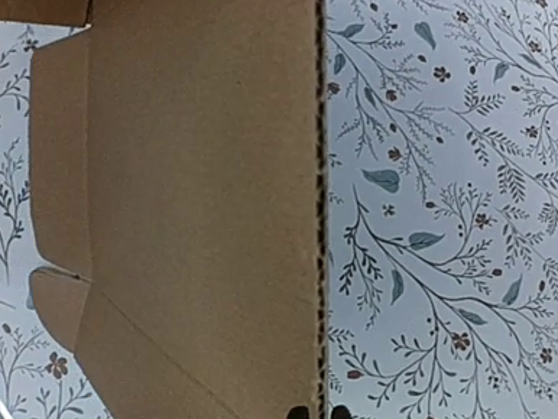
The depth of the surface at (250, 385) is 13.0 centimetres.
The distance between the camera and the surface at (338, 5) comes out to 43.8 centimetres.
In terms of distance to the camera, between the surface at (386, 257) and the surface at (46, 392) the larger belongs to the surface at (386, 257).
The surface at (356, 140) has a depth from the camera of 40.6 centimetres.
Along the camera's viewing axis, the surface at (386, 71) is 42.6 centimetres out.
